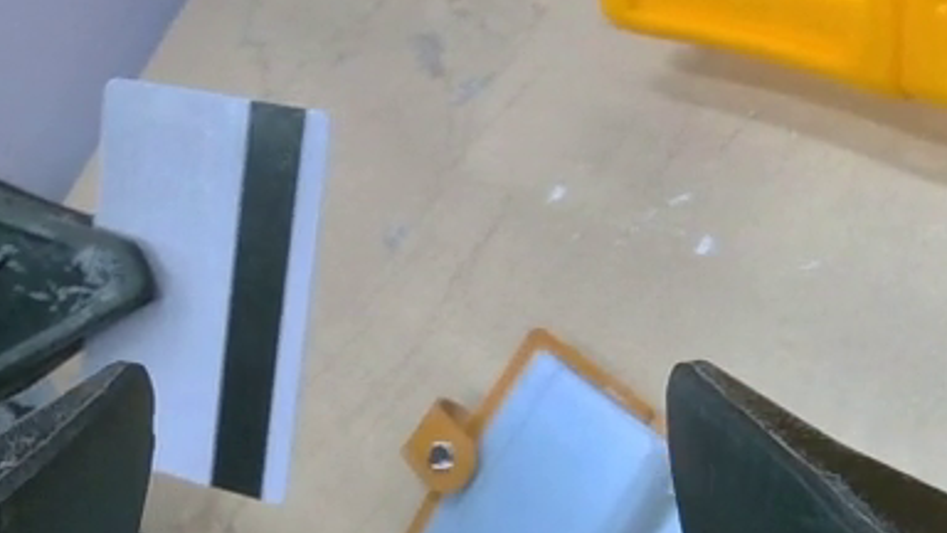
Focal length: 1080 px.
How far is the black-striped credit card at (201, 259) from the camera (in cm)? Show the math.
True span ~ 8.4 cm
Endpoints: (177, 474), (220, 94)
Apparent span = sqrt((220 - 177)**2 + (474 - 94)**2) = 382 px
Depth = focal length * true span / apparent span = 1080 * 8.4 / 382 = 23.7 cm
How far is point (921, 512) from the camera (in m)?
0.092
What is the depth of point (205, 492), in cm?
47.1
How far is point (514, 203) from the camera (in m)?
0.410
